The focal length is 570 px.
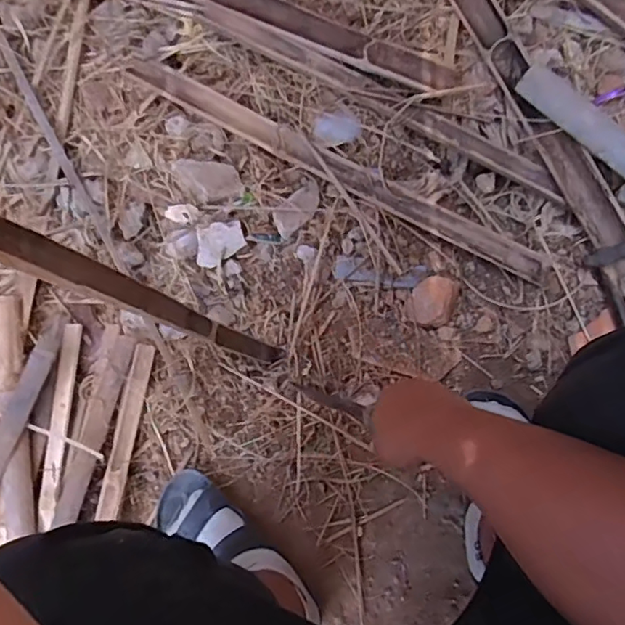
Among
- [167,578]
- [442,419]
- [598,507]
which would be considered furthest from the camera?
[442,419]

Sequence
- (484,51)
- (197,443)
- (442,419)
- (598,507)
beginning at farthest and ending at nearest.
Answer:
(484,51), (197,443), (442,419), (598,507)

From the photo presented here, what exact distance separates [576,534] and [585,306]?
0.567m

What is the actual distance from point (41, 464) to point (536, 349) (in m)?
0.694

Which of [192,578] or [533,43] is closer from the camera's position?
[192,578]

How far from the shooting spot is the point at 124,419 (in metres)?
0.796

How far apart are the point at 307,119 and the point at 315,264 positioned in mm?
228

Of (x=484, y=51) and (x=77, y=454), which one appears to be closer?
(x=77, y=454)

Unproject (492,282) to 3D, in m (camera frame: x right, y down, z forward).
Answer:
(0.274, -0.045, 0.830)

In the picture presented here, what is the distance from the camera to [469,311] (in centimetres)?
81.0

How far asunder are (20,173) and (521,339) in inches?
31.86

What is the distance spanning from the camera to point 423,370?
2.603ft

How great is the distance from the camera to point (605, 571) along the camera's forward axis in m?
0.289

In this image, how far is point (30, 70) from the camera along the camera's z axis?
1009 mm

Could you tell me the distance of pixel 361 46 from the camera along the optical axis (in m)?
0.902

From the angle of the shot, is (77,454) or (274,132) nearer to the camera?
(77,454)

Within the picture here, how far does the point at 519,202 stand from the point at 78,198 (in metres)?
0.681

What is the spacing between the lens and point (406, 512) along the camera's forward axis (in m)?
0.739

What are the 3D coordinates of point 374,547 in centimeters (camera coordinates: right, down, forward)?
(8.6, 31.5, 73.3)

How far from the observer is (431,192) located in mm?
899

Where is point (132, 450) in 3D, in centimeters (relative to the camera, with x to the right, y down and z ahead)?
(-23.9, 19.0, 79.1)

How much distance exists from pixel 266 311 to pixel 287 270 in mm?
71

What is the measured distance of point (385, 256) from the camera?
2.729 ft
